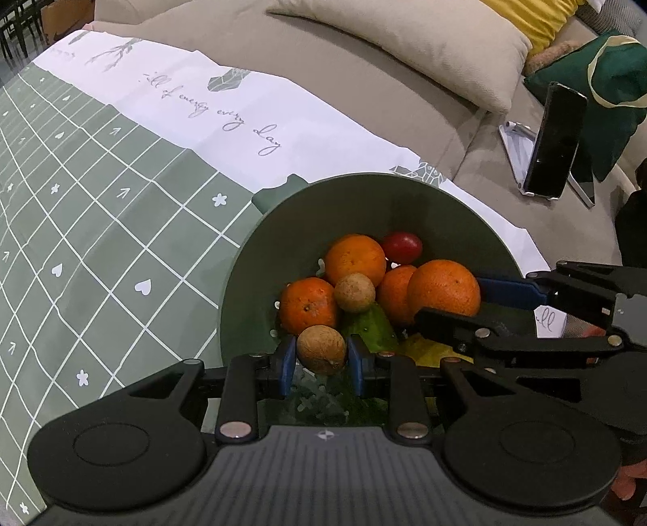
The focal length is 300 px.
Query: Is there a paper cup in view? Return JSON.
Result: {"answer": false}
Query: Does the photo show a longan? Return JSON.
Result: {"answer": true}
